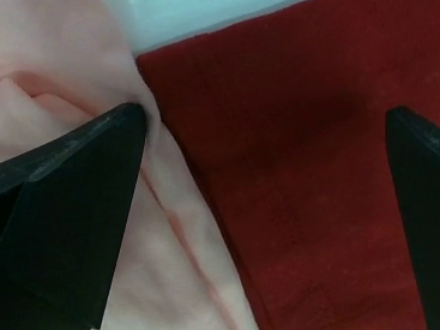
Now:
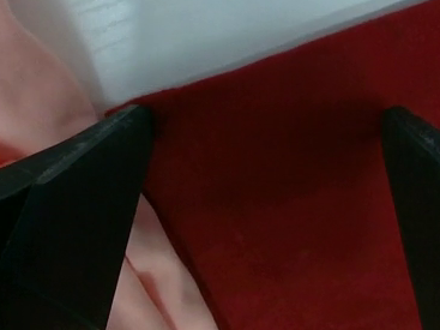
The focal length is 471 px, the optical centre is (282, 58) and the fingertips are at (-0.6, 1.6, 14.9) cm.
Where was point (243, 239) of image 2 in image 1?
[264, 183]
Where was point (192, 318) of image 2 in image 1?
[213, 257]
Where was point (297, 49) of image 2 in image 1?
out of view
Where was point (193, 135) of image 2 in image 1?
[222, 77]
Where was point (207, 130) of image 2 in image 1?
[235, 73]
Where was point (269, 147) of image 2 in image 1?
[295, 92]
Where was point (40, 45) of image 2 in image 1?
out of view
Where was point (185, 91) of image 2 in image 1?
[216, 37]
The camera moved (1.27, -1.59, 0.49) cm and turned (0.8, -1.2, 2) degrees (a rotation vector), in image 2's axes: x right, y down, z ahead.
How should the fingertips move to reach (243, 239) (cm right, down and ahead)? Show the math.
Same point in image 1: (264, 183)
Lens distortion: small
Corrected for the turn = (264, 183) rotated by (-0.8, 1.2, -2) degrees = (278, 190)
Disparity in y = 190 - 239 = -49 px
Pixels from centre = 190 - 58 = 132 px
Depth = (focal length · move down - pixels from centre · move ahead) / disparity = (471 · (-1.59) - 132 · 0.49) / (-49) = (-748.89 - 64.68) / (-49) = -813.57 / (-49) = 16.6 cm
Right of the camera = (x - centre x) · depth / focal length = (243 - 282) · 16.6 / 471 = -1.4 cm
Down from the camera = (y - centre y) · depth / focal length = (239 - 58) · 16.6 / 471 = 6.4 cm
Offset = (right, down, depth) - fingertips = (-1.4, 6.4, 16.6) - (-0.6, 1.6, 14.9) = (-0.8, 4.8, 1.7) cm
Is that point where the fingertips would close? no
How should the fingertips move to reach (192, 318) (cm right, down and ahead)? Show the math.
Same point in image 1: (213, 257)
Lens distortion: small
Corrected for the turn = (213, 257) rotated by (-0.8, 1.2, -2) degrees = (230, 266)
Disparity in y = 266 - 318 = -52 px
Pixels from centre = 266 - 58 = 208 px
Depth = (focal length · move down - pixels from centre · move ahead) / disparity = (471 · (-1.59) - 208 · 0.49) / (-52) = (-748.89 - 101.92) / (-52) = -850.81 / (-52) = 16.4 cm
Right of the camera ≈ -3.2 cm
Down from the camera ≈ 9.2 cm
Offset = (right, down, depth) - fingertips = (-3.2, 9.2, 16.4) - (-0.6, 1.6, 14.9) = (-2.6, 7.6, 1.5) cm
Is that point where the fingertips would close? no
